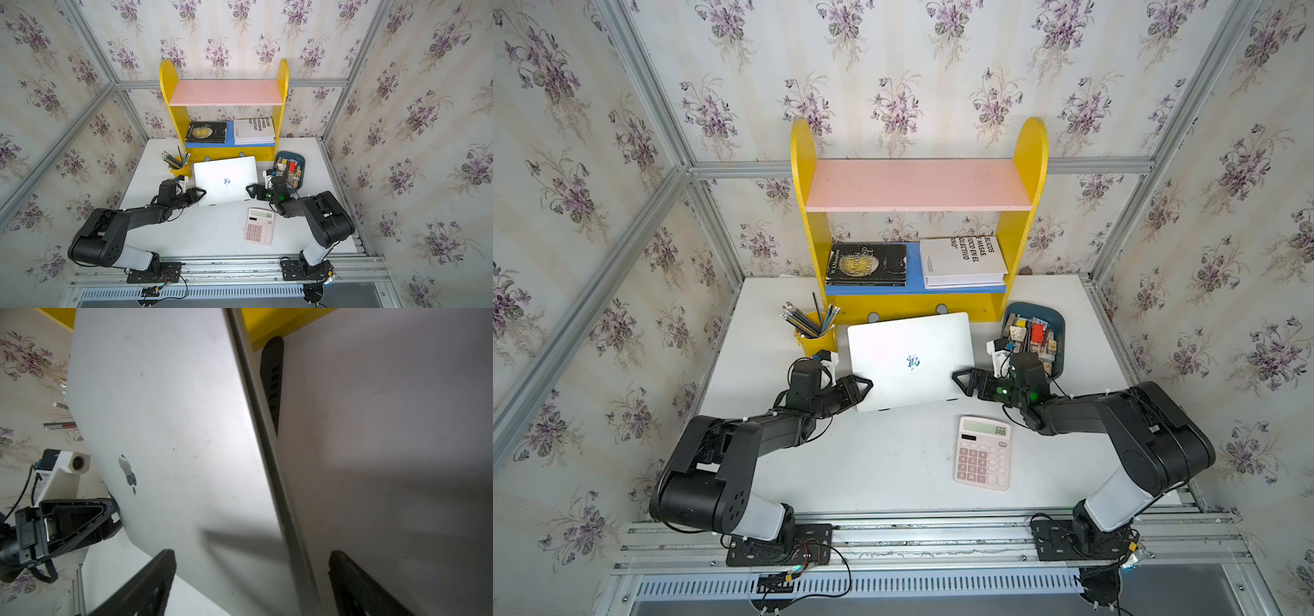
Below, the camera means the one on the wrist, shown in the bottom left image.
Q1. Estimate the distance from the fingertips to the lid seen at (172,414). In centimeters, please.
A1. 8.0 cm

